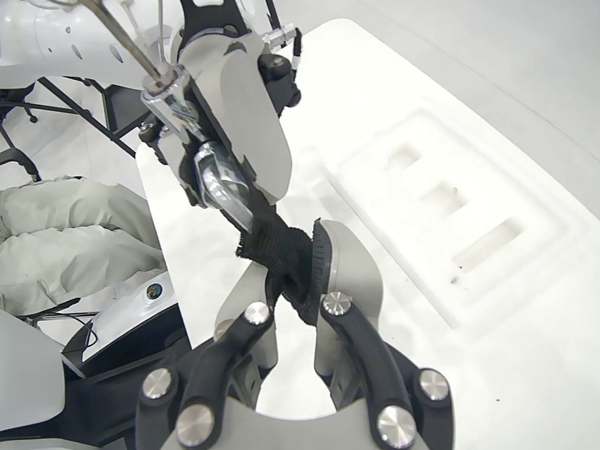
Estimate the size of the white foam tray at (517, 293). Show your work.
Real span ≈ 31.2 cm
Edge pixels: (392, 126), (531, 293)
Span in the image = √((531 − 392)² + (293 − 126)²) = 217 px
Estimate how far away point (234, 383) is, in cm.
7.2
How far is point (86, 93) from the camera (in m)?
1.698
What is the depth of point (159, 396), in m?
0.067
